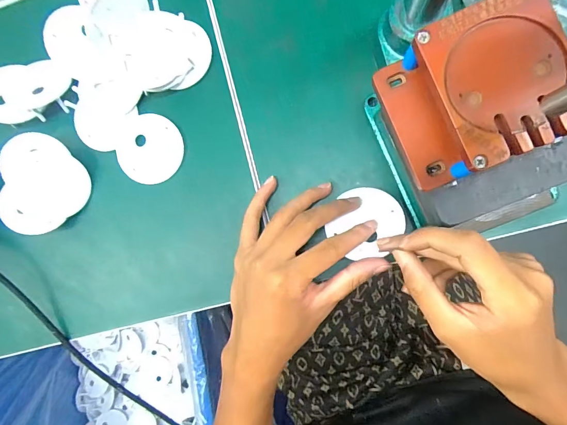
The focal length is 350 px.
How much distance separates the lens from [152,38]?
301 mm

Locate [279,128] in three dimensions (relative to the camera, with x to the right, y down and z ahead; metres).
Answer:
(-0.004, -0.076, 0.315)

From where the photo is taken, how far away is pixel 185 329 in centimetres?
49.2

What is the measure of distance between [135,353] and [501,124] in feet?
2.546

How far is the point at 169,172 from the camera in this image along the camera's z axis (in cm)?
32.2

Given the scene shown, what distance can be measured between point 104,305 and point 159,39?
0.251 meters

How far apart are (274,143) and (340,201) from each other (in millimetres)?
83

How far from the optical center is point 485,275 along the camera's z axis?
0.201 metres

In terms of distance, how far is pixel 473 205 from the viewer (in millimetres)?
234

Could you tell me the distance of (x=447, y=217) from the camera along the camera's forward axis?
9.26 inches

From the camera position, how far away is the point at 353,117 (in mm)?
309

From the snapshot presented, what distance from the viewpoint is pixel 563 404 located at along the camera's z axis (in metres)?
0.230

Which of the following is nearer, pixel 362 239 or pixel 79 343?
pixel 362 239

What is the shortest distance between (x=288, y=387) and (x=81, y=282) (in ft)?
0.875

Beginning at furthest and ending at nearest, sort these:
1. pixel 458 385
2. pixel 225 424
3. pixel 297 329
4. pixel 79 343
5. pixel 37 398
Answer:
pixel 79 343
pixel 37 398
pixel 458 385
pixel 225 424
pixel 297 329

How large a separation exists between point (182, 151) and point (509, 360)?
0.296 meters

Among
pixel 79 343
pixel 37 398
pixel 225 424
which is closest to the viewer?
pixel 225 424

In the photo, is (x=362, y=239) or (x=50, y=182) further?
(x=50, y=182)

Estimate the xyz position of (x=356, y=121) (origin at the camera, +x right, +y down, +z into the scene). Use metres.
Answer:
(0.065, -0.081, 0.309)

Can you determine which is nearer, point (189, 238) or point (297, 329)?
point (297, 329)

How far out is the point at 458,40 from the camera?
19.3 centimetres

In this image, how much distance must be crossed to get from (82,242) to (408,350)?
0.363m

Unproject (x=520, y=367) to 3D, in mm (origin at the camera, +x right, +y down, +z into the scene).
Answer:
(144, 94, 213)
